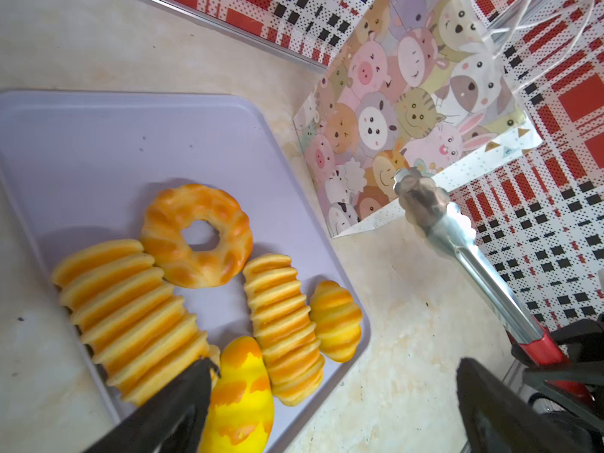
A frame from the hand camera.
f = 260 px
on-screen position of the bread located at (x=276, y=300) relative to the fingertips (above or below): Above.
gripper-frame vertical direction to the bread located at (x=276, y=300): Down.
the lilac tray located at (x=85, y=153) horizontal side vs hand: Left.
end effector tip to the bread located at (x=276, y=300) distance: 18.8 centimetres.
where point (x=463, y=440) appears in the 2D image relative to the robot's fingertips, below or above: Below.
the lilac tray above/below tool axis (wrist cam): Up by 3.6 centimetres.
